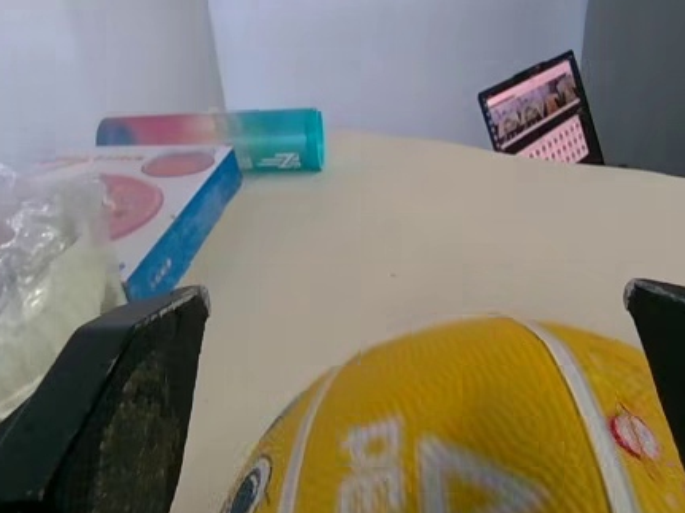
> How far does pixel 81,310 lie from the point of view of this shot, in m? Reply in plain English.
In camera coordinates, pixel 81,310 has a depth of 0.313 meters.
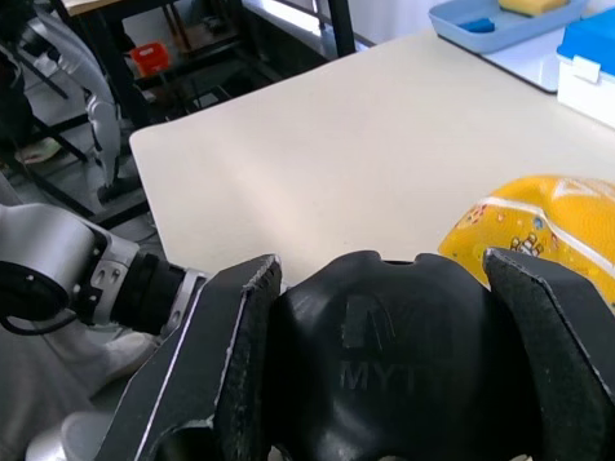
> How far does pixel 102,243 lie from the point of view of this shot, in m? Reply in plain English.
In camera coordinates, pixel 102,243 has a depth of 0.383 meters.
